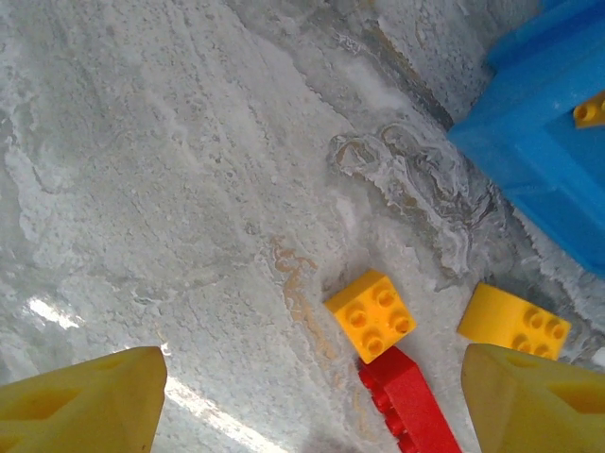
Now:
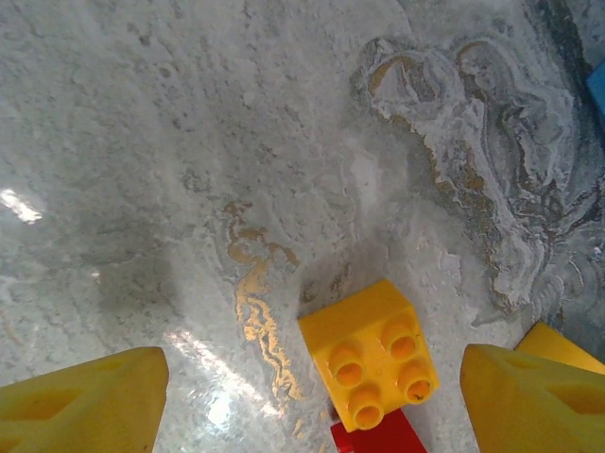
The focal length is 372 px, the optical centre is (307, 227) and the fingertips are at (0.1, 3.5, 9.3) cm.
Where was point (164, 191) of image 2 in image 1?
[235, 237]
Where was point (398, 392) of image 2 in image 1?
[390, 329]
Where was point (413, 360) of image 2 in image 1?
[396, 309]
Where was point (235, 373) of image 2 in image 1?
[291, 344]
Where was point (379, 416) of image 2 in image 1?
[382, 346]
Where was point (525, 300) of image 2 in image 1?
[465, 269]
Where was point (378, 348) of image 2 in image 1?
[373, 305]
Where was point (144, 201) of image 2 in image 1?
[225, 244]
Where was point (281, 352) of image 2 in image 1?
[316, 326]
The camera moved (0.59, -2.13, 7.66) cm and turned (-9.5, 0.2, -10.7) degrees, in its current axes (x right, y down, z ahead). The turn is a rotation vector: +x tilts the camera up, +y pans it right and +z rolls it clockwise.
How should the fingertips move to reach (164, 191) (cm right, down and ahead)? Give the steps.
In image 1: (235, 237)
Lens distortion: small
Corrected for the turn = (235, 237) rotated by (9.5, -0.2, 10.7) degrees = (238, 161)
Disparity in x = 238 - 164 = 74 px
Pixels from centre = 238 - 307 = -69 px
Depth = (focal length * move right - pixels from centre * move ahead) / disparity = (372 * 0.59 - (-69) * 7.66) / 74 = (219.48 - (-528.54)) / 74 = 748.02 / 74 = 10.1 cm
Right of the camera = (x - centre x) * depth / focal length = (164 - 307) * 10.1 / 372 = -3.9 cm
Down from the camera = (y - centre y) * depth / focal length = (191 - 227) * 10.1 / 372 = -1.0 cm
From the fingertips = (right, down, depth) - fingertips = (-3.9, -1.0, 10.1) - (0.1, 3.5, 9.3) = (-4.0, -4.5, 0.8) cm
Between the fingers? no
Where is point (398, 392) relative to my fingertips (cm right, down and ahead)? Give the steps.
In image 1: (390, 329)
Lens distortion: small
Corrected for the turn = (390, 329) rotated by (9.5, -0.2, 10.7) degrees = (372, 278)
Disparity in y = 278 - 392 = -114 px
Pixels from centre = 278 - 227 = 51 px
Depth = (focal length * move down - pixels from centre * move ahead) / disparity = (372 * (-2.13) - 51 * 7.66) / (-114) = (-792.36 - 390.66) / (-114) = -1183.02 / (-114) = 10.4 cm
Right of the camera = (x - centre x) * depth / focal length = (398 - 307) * 10.4 / 372 = 2.5 cm
Down from the camera = (y - centre y) * depth / focal length = (392 - 227) * 10.4 / 372 = 4.6 cm
From the fingertips = (right, down, depth) - fingertips = (2.5, 4.6, 10.4) - (0.1, 3.5, 9.3) = (2.4, 1.1, 1.1) cm
Between the fingers? maybe
